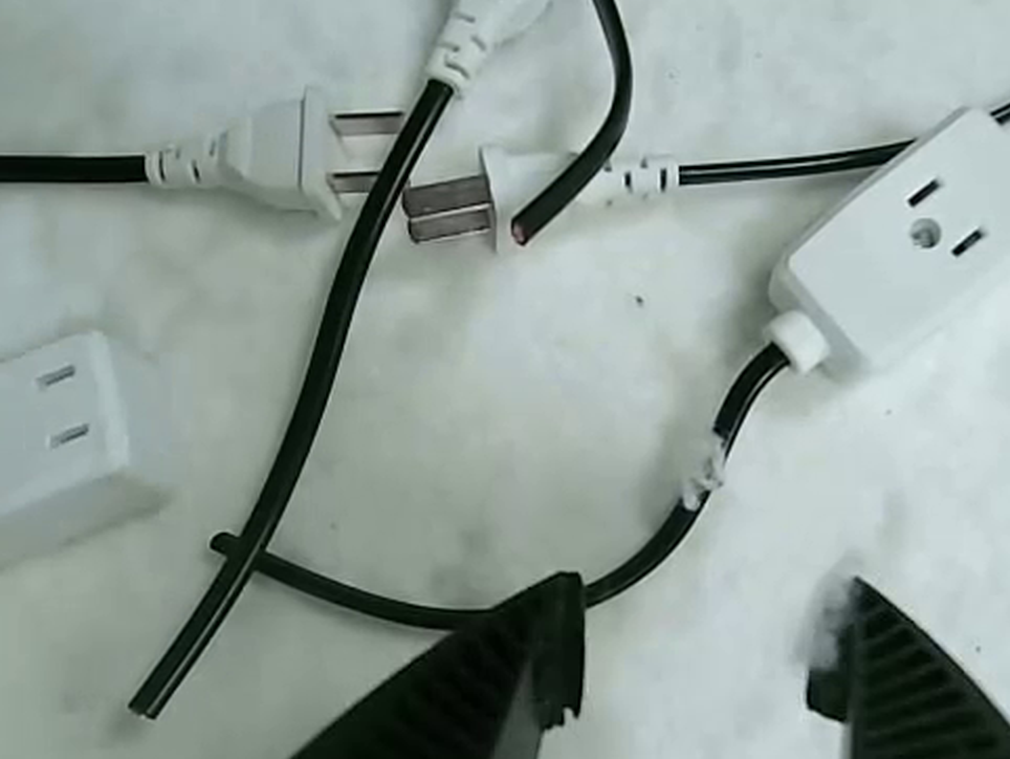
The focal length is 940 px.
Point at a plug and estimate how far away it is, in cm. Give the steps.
Location: (63, 424)
Edge pixels: (16, 359), (83, 536)
Apparent size = sqrt((83 - 16)^2 + (536 - 359)^2) = 189 px
Actual size: about 3.4 cm
Depth = focal length * actual size / apparent size = 940 * 3.4 / 189 = 16.9 cm
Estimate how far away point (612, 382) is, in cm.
18.6
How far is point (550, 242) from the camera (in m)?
0.192
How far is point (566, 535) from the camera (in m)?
0.179
